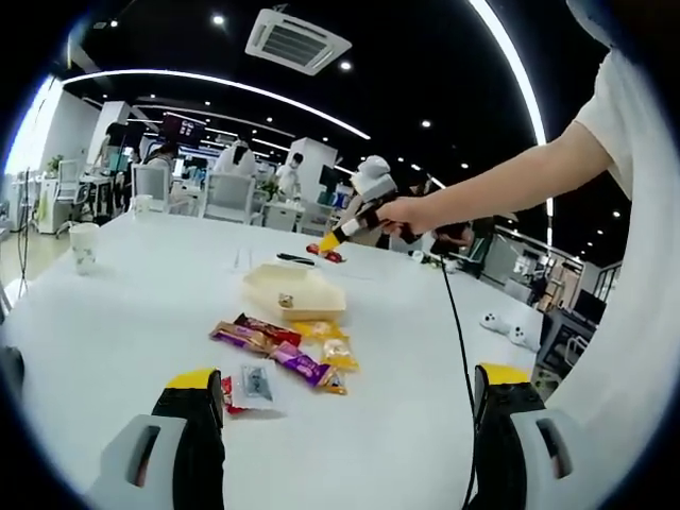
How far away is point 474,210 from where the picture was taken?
0.306m

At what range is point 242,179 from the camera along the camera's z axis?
5.259ft

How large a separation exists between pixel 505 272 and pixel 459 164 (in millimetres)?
2961

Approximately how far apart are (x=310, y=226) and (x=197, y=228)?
8.549ft

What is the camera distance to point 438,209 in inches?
13.20

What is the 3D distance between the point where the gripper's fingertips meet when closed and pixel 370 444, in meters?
0.141

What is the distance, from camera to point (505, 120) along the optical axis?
206.9 centimetres

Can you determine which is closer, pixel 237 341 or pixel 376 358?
pixel 237 341

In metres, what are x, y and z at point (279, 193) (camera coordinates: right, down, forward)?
(-1.100, -1.197, 3.571)

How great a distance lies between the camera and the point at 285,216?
2.892 metres

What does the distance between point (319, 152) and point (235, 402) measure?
213.38 inches

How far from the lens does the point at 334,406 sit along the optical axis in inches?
8.44

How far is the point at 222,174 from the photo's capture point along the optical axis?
1514mm

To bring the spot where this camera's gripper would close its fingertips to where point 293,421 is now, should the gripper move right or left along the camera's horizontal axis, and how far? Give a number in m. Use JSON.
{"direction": "left", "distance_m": 0.048}

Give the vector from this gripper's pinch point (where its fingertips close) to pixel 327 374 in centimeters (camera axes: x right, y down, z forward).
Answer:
(-1.8, 8.2, 12.5)

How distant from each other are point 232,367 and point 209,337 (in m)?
0.060

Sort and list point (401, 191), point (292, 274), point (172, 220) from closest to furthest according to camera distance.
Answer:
point (401, 191) → point (292, 274) → point (172, 220)

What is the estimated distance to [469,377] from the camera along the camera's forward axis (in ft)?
1.036

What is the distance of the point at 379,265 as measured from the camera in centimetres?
101.8

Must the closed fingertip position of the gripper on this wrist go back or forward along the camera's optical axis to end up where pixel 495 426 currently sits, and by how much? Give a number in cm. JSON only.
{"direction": "back", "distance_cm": 7.4}

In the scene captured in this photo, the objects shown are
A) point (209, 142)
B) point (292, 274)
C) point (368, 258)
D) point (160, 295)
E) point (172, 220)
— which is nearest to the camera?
point (160, 295)

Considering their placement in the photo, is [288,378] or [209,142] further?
[209,142]

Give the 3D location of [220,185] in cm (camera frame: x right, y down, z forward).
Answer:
(-102.5, -65.3, 156.8)

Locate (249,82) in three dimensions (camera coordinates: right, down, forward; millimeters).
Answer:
(-1516, -2887, 2435)

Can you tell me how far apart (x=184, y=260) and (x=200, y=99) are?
5262 mm

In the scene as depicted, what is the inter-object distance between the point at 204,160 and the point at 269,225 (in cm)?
404.1

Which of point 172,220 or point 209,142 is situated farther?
point 209,142
